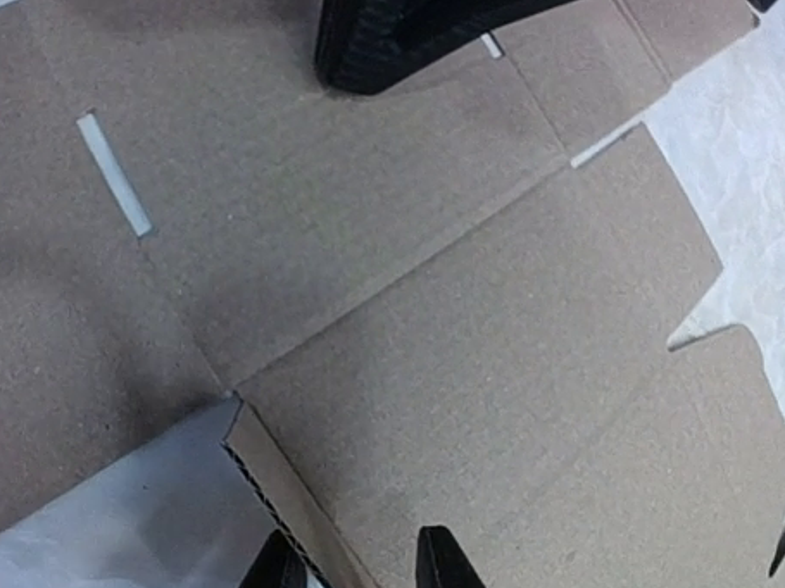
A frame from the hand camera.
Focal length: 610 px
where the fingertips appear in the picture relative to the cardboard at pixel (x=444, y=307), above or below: below
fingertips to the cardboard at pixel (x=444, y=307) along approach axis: 5.8 centimeters
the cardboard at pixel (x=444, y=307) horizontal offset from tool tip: 2.0 centimeters to the right
